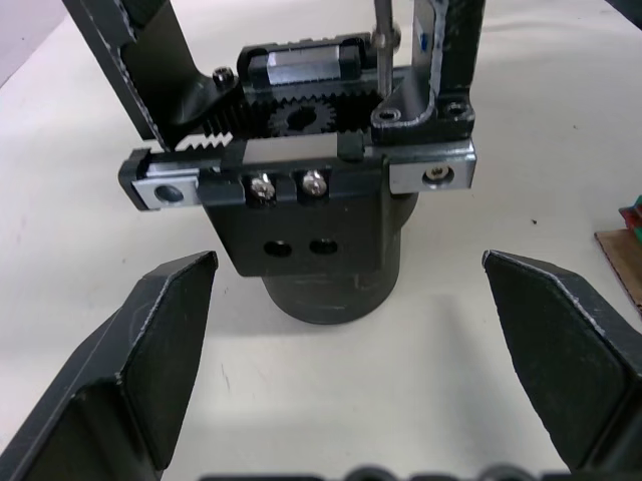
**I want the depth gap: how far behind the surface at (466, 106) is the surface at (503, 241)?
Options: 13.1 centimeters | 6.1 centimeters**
6.1 centimeters

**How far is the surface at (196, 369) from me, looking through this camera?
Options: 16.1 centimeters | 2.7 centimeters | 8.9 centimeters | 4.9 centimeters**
8.9 centimeters

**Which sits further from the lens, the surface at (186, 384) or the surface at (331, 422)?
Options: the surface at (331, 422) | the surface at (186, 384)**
the surface at (331, 422)

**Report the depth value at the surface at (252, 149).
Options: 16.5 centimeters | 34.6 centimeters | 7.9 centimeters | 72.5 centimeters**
7.9 centimeters

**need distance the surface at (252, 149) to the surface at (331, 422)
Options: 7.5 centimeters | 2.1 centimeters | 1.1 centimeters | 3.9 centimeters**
7.5 centimeters

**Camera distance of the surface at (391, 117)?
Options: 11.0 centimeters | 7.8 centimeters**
7.8 centimeters

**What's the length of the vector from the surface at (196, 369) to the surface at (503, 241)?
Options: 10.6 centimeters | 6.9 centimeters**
10.6 centimeters

